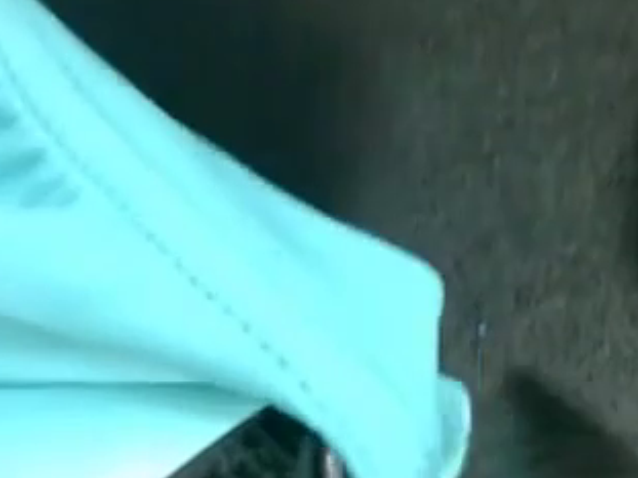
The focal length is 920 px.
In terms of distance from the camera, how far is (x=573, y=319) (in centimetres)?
17.4

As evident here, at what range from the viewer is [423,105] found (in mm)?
171

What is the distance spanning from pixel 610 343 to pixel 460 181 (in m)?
0.043

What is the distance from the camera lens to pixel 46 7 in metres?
0.176

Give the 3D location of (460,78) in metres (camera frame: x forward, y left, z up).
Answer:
(0.170, -0.026, 0.030)

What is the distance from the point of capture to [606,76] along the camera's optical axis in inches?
6.57

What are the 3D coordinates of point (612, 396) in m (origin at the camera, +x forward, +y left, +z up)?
(0.176, -0.057, -0.031)

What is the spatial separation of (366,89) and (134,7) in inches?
1.74

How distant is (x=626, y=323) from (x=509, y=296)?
0.023 metres

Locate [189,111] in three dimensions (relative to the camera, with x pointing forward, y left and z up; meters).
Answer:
(0.176, 0.024, 0.024)

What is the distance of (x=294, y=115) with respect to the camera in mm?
174

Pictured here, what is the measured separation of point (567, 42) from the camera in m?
0.167

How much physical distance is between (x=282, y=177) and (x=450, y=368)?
0.161 feet

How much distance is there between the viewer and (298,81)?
173 mm

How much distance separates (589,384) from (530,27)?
70mm

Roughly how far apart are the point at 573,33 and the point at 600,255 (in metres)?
0.042

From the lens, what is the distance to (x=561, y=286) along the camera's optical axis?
0.570 ft

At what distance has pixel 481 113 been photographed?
0.170 m
